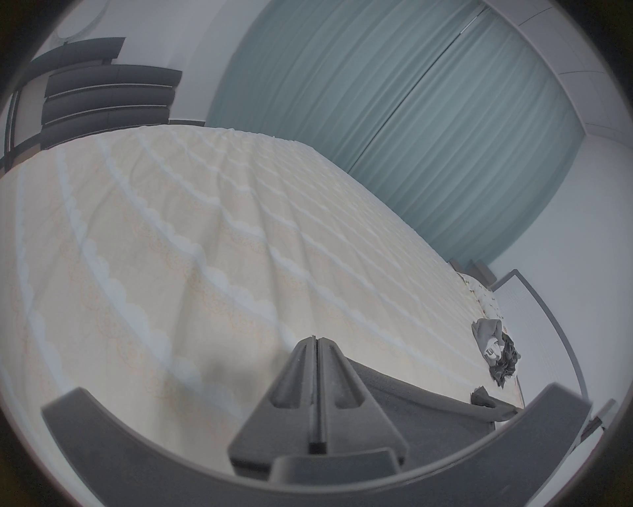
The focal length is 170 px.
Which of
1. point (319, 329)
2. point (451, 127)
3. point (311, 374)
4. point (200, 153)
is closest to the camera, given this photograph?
point (311, 374)

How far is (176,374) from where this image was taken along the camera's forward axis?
7.9cm

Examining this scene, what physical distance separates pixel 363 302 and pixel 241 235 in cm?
19.4

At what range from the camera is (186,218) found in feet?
0.55

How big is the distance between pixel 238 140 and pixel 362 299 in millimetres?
525

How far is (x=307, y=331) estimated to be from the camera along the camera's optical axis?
6.36 inches

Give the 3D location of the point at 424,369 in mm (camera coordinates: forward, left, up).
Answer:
(213, -174, -185)

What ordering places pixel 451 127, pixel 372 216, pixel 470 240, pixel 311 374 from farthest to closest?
pixel 470 240 > pixel 451 127 > pixel 372 216 > pixel 311 374

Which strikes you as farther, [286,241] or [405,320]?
[405,320]

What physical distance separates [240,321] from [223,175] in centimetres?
25.3

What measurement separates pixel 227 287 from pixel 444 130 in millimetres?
1687

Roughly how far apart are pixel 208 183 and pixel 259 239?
13.4 centimetres

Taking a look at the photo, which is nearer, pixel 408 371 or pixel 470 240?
pixel 408 371

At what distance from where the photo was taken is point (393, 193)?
52.53 inches

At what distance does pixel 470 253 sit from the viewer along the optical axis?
1.36 metres

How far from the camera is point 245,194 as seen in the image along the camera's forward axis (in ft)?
0.83

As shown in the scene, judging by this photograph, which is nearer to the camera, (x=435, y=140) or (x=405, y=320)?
(x=405, y=320)

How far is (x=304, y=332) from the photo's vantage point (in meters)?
0.16

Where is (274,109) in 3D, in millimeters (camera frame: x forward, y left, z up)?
(1259, 371, 1311)

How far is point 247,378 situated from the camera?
0.344 ft

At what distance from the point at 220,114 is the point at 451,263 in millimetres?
2900

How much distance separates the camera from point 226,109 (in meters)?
1.36

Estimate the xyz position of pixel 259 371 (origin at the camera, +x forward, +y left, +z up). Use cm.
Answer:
(11.3, 4.3, -9.0)
